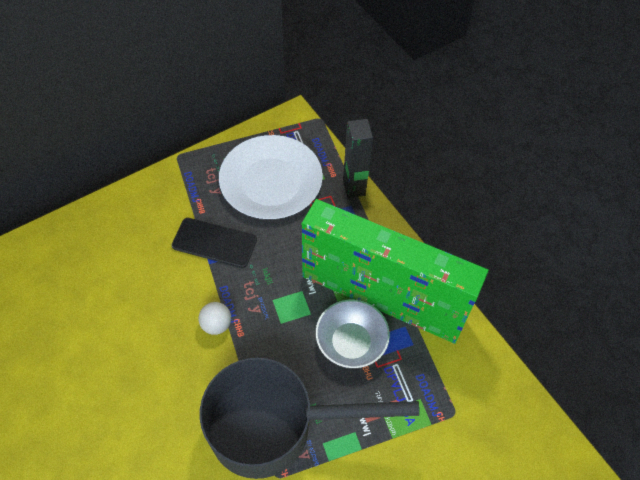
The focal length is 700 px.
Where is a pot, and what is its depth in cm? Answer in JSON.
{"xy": [270, 416], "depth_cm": 115.9}
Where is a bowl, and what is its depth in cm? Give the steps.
Position in the image: (352, 333)
Edges: (316, 334), (388, 334)
Apparent size = 388 - 316 = 72 px
True size ~ 12.5 cm
Distance = focal length * true size / apparent size = 700 * 12.5 / 72 = 121.5 cm
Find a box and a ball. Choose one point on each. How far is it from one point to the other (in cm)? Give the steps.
Box: pixel (357, 157), depth ~ 128.0 cm
Ball: pixel (214, 318), depth ~ 119.4 cm
Offset in the image plane ~ 38.0 cm
Depth offset = 128.0 - 119.4 = 8.6 cm
Distance = sqrt(offset in the image plane**2 + depth offset**2) = sqrt(38.0**2 + 8.6**2) = 39.0 cm
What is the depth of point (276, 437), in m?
1.141
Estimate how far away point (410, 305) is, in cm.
119.3
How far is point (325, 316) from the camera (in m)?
1.225
